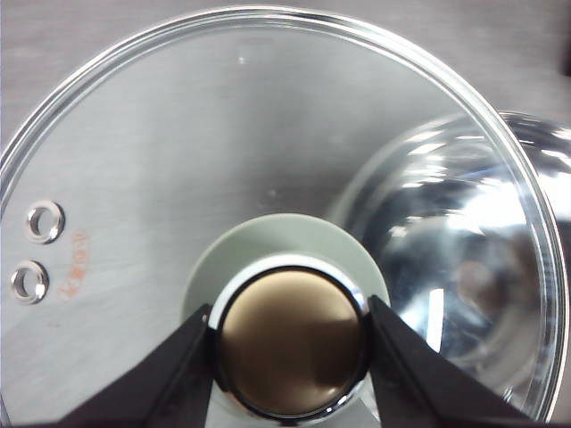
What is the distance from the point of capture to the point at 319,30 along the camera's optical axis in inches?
6.59

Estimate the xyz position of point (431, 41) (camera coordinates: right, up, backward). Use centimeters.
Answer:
(15.0, 19.3, -45.6)

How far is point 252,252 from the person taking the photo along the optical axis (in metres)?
0.129

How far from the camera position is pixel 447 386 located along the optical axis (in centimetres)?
7.8

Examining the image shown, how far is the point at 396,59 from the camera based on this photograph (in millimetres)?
170

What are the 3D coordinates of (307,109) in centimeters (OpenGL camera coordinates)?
(1.1, 11.3, -43.8)

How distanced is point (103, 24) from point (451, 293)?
46.6cm

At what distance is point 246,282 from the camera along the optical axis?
10.9 cm

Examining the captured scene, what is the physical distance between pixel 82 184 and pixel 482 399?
0.426 m

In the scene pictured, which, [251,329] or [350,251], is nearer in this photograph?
[251,329]

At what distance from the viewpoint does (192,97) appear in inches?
17.19

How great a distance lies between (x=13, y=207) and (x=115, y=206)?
0.099 meters

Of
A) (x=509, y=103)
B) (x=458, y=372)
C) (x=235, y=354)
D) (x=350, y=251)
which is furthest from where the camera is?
(x=509, y=103)

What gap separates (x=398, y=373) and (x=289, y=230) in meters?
0.061

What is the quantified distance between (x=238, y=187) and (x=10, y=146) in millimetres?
274

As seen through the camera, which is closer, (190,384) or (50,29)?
(190,384)

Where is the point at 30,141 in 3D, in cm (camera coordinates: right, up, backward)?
(-9.8, 2.7, -15.0)

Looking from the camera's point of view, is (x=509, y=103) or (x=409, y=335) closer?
(x=409, y=335)

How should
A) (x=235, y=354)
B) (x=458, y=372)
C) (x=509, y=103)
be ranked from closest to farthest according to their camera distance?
(x=458, y=372)
(x=235, y=354)
(x=509, y=103)

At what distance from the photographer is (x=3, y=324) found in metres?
0.380

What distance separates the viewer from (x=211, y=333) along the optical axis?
105 millimetres

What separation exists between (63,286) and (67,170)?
4.60 inches

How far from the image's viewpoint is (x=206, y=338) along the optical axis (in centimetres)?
10.2
